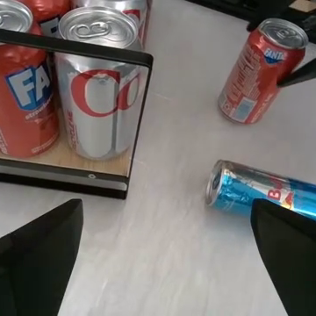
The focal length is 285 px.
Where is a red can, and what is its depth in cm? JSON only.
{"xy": [261, 60], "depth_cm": 30.2}
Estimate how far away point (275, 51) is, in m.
0.290
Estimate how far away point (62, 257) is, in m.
0.086
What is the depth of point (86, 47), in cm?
15.9
